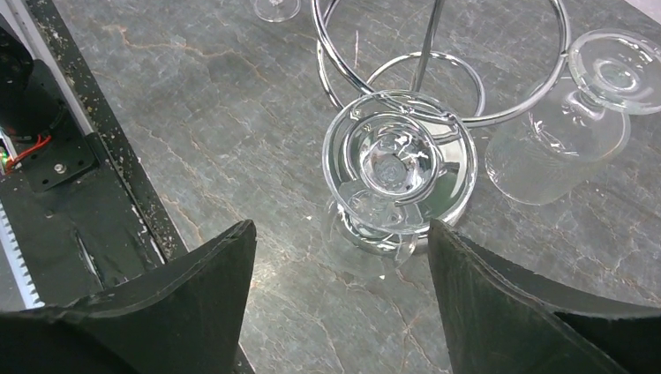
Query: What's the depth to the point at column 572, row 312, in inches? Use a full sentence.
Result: The point at column 572, row 312 sits 2.2 in from the camera.
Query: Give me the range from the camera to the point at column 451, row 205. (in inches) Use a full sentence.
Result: In this image, the depth of the point at column 451, row 205 is roughly 6.4 in.
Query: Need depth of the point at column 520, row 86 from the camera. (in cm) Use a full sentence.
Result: The point at column 520, row 86 is at a depth of 48.4 cm.
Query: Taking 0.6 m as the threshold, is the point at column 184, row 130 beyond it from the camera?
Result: no
